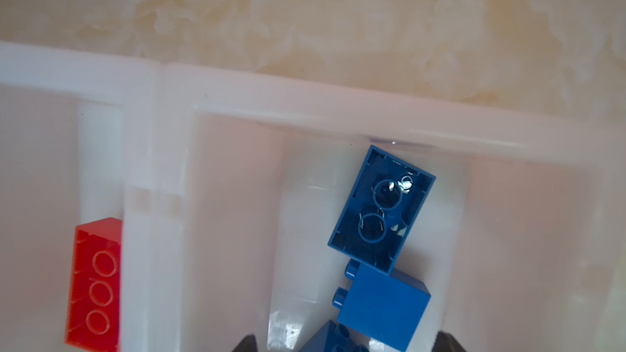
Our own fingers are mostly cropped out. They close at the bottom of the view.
1. Along the line the hand is pointing, how far ahead of the fingertips does the blue brick at x=384, y=302 lie?
About 39 mm.
2. How much left-right adjustment before the fingers are lined up with the blue lego at x=389, y=191?
Right 22 mm.
3. How far do I shift left or right to line up with the blue brick at x=384, y=302?
Right 21 mm.
4. For this image, determine the depth of the blue lego at x=389, y=191.
About 127 mm.
